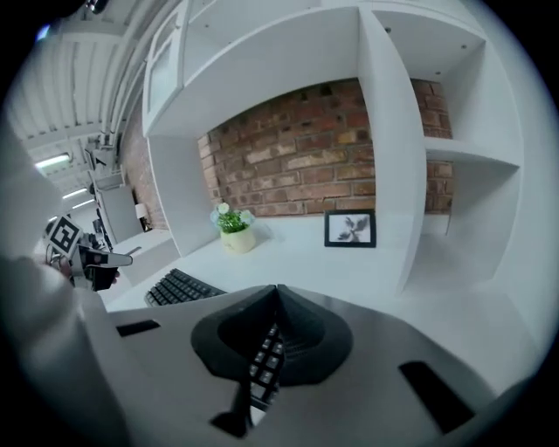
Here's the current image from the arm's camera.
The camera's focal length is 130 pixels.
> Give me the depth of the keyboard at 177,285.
roughly 10.6 inches
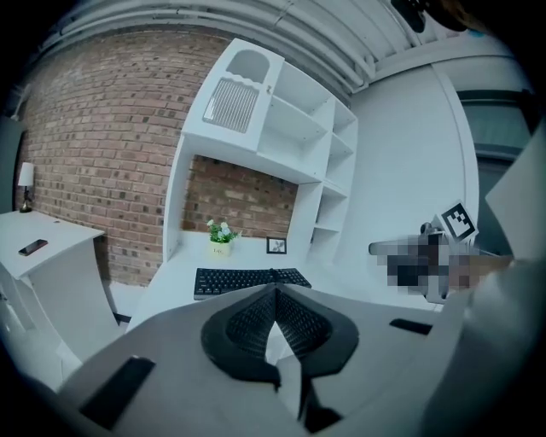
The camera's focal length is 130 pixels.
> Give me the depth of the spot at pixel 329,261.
roughly 33.9 inches
